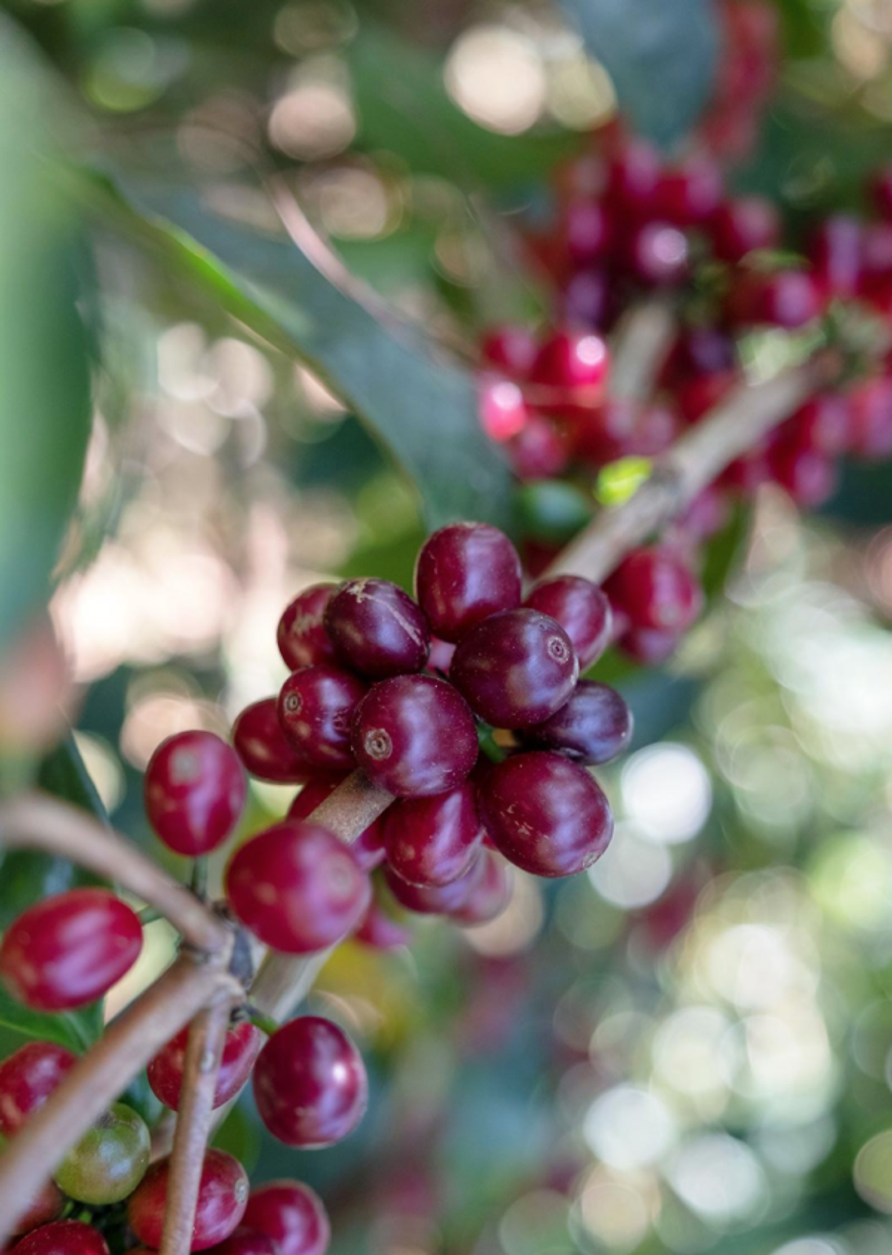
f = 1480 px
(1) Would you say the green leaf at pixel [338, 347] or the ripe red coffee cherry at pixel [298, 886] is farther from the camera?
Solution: the green leaf
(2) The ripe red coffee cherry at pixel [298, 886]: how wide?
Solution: around 0.014 m
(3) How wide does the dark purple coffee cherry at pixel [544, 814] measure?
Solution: around 0.013 m
